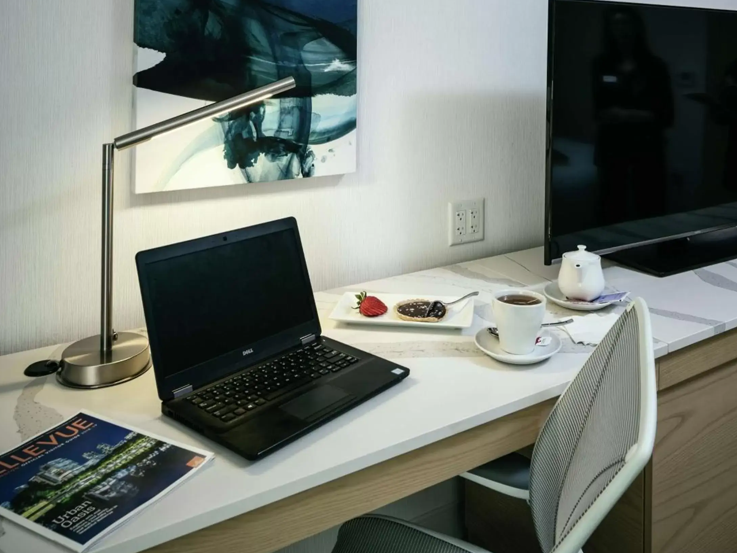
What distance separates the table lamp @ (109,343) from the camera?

Approximately 150.8 centimeters

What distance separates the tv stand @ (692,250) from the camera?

Approximately 219.1 centimeters

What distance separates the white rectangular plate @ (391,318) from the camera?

Approximately 173.0 centimeters

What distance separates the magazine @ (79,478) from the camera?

Approximately 124.4 centimeters

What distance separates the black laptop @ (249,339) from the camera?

Approximately 152.6 centimeters

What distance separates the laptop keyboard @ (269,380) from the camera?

Approximately 147.5 centimeters

